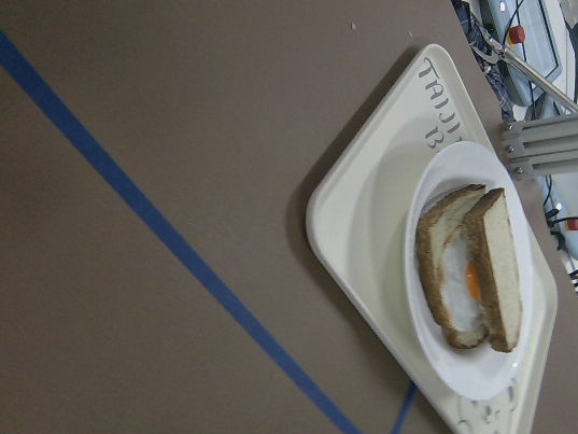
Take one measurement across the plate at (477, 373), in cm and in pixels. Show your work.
Real size ~ 23.9 cm
Edges: (462, 142), (474, 400)
Size in pixels = sqrt((474 - 462)**2 + (400 - 142)**2) = 258 px
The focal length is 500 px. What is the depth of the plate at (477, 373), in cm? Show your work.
Depth = focal length * real size / size in pixels = 500 * 23.9 / 258 = 46.3 cm
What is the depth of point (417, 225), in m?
0.427
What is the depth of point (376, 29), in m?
0.423
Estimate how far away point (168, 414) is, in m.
0.261
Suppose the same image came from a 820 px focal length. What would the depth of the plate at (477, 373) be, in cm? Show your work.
Depth = focal length * real size / size in pixels = 820 * 23.9 / 258 = 76.0 cm
